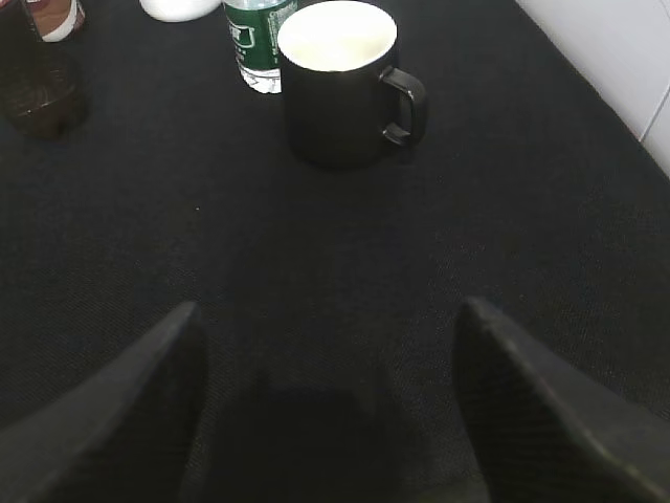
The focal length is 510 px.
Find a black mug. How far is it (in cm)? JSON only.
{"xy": [340, 87], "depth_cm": 26.7}
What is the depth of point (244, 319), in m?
0.256
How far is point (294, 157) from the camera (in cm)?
32.7
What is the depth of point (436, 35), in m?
0.406
